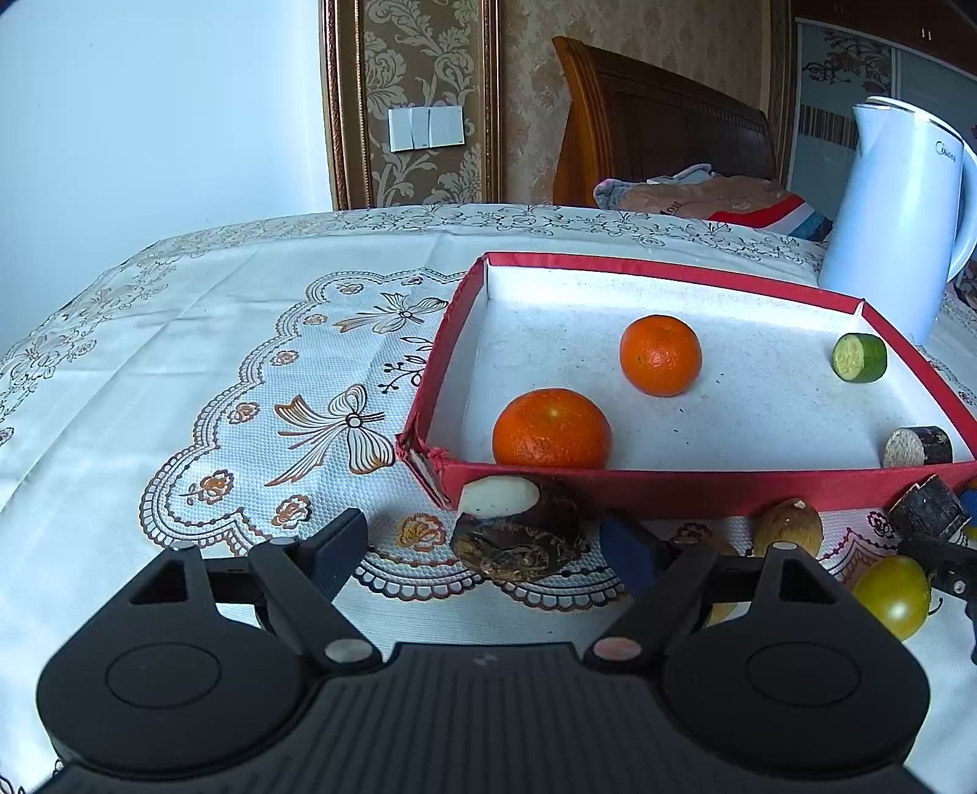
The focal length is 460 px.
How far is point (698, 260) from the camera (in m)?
0.403
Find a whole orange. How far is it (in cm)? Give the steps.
Location: (554, 428)
Edge pixels: (494, 427), (609, 427)
Apparent size = 609 - 494 = 115 px
Real size ~ 4.3 cm
Distance from the camera = focal length * real size / apparent size = 460 * 4.3 / 115 = 17.2 cm
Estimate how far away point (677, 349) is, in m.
0.207
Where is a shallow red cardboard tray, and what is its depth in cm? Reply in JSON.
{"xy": [653, 495], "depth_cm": 14.9}
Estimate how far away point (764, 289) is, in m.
0.283
